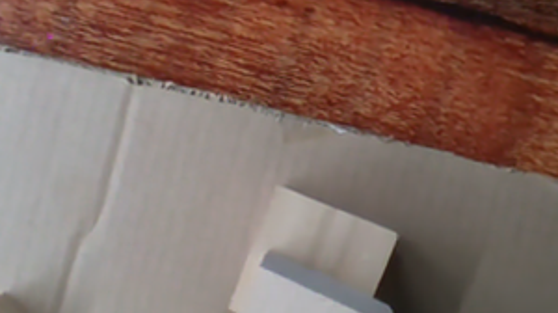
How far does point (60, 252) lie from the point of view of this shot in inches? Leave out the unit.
17.2
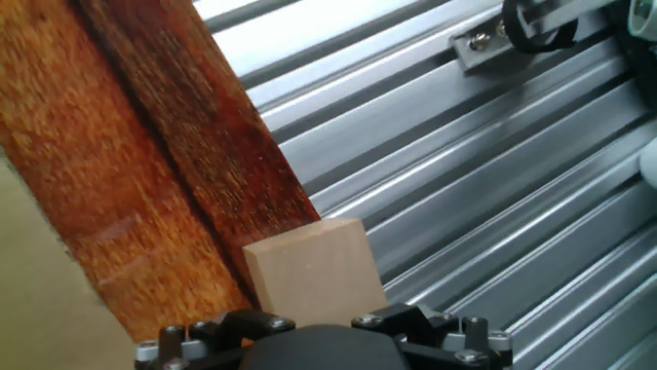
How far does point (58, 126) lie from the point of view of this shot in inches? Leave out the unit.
10.3
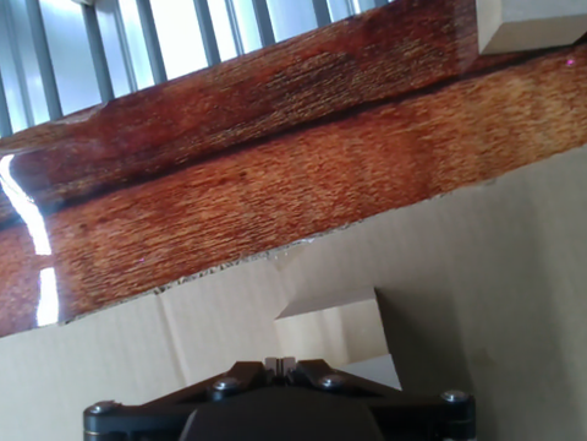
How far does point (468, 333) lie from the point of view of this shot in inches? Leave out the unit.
14.0
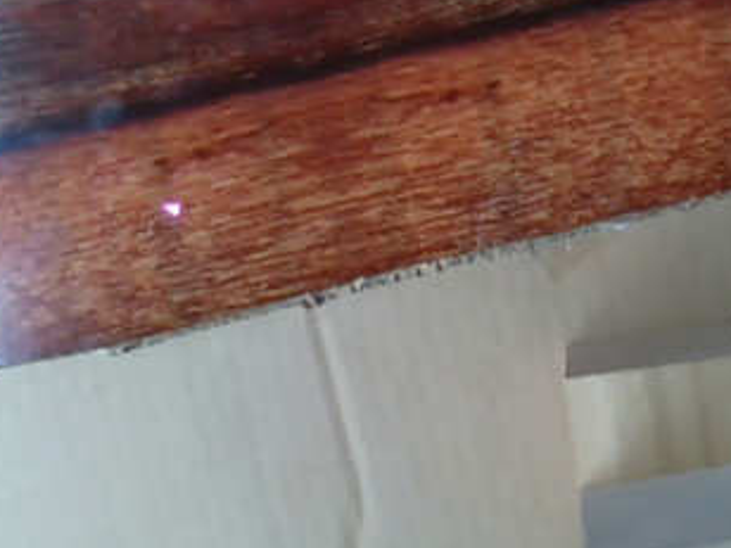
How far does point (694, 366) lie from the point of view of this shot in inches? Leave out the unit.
11.8
